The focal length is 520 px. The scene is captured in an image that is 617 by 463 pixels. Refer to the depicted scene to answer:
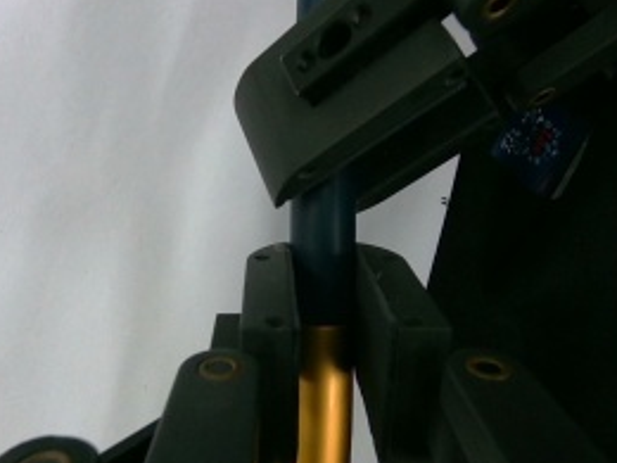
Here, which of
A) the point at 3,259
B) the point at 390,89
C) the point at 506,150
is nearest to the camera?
the point at 390,89

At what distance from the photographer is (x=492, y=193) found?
201 mm

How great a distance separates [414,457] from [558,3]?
8.5cm

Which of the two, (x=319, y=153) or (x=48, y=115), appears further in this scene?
(x=48, y=115)

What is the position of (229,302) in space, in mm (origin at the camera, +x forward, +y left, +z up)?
(169, 26, -24)

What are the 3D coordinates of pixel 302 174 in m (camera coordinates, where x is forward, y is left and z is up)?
(0.092, 0.001, 0.010)

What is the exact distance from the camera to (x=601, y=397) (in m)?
0.21

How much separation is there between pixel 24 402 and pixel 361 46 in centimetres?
14.1

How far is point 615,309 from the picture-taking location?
210 millimetres

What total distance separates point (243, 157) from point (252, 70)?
0.07 meters

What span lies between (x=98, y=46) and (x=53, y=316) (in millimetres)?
84

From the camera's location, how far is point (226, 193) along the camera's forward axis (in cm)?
16.9

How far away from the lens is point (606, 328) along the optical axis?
21.0 cm

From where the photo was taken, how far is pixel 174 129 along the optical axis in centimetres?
16.4

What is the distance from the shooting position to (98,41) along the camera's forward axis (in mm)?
157

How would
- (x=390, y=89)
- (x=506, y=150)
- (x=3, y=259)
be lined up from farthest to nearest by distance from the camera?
(x=506, y=150), (x=3, y=259), (x=390, y=89)

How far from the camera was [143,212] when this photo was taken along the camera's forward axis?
160 millimetres

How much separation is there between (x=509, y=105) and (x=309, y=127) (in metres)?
0.05

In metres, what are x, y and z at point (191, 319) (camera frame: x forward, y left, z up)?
(0.165, 0.038, -0.029)

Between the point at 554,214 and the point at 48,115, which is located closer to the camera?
the point at 48,115

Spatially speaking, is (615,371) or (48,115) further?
(615,371)

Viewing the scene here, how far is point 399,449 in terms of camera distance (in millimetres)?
71

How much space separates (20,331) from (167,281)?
4.6 centimetres
